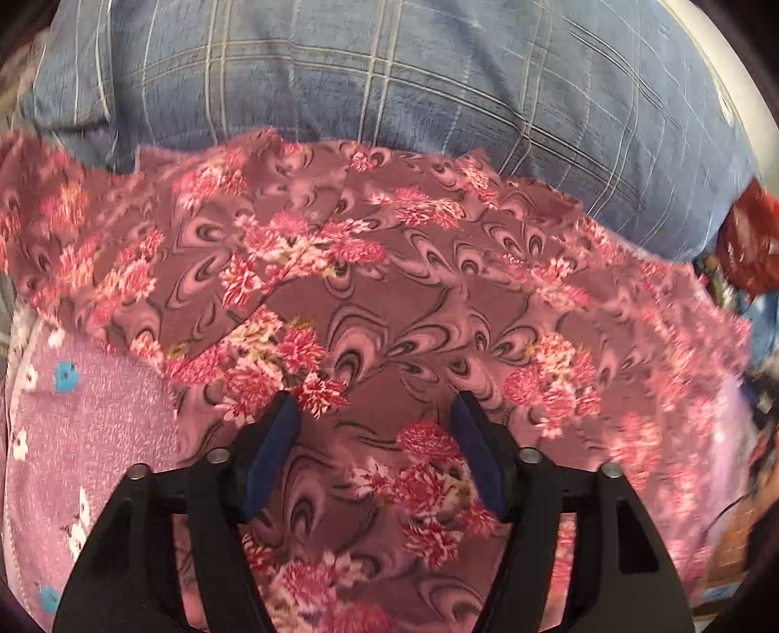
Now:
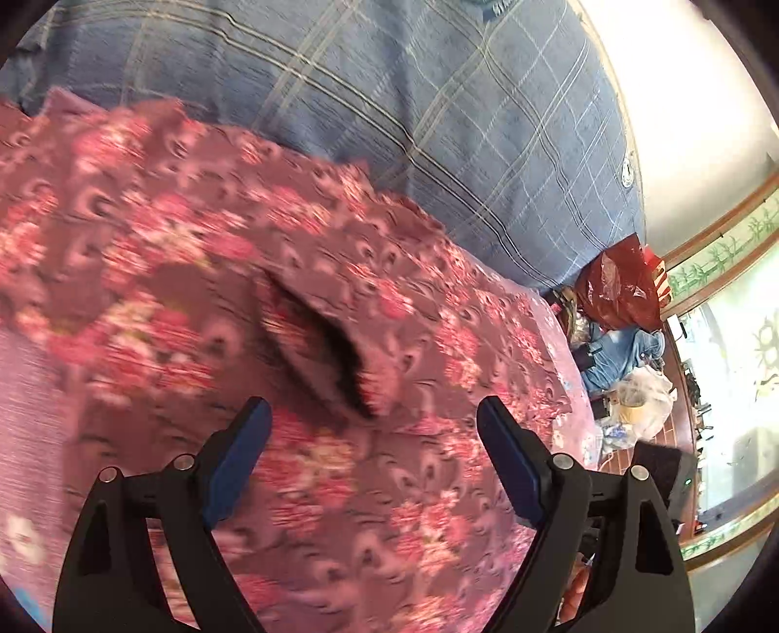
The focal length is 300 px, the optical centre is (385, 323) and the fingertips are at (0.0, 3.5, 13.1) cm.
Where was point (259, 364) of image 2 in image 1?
[401, 373]
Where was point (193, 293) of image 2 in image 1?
[320, 305]
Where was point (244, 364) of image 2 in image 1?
[386, 375]
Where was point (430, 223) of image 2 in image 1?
[566, 200]
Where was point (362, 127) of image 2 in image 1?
[468, 114]
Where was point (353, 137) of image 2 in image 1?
[462, 126]
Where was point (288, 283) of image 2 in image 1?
[430, 279]
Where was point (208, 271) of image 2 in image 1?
[335, 280]
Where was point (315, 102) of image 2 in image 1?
[411, 100]
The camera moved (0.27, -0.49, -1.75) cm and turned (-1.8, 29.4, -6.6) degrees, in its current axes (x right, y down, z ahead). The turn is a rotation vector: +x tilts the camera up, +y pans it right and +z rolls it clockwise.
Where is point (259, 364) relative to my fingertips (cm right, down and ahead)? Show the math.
Same point in image 1: (401, 373)
Lens distortion: too large to triangulate
Depth: about 12.5 cm
Right of the camera: about -5.6 cm
Down from the camera: about 1.9 cm
Offset = (right, down, depth) - fingertips = (-5.6, 1.9, 12.5) - (0.0, 3.5, 13.1) = (-5.6, -1.6, -0.6) cm
Between the fingers? no
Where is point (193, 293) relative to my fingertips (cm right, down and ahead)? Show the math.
Same point in image 1: (320, 305)
Lens distortion: too large to triangulate
Depth: about 11.5 cm
Right of the camera: about -8.7 cm
Down from the camera: about -1.3 cm
Offset = (right, down, depth) - fingertips = (-8.7, -1.3, 11.5) - (0.0, 3.5, 13.1) = (-8.7, -4.8, -1.6) cm
Between the fingers? no
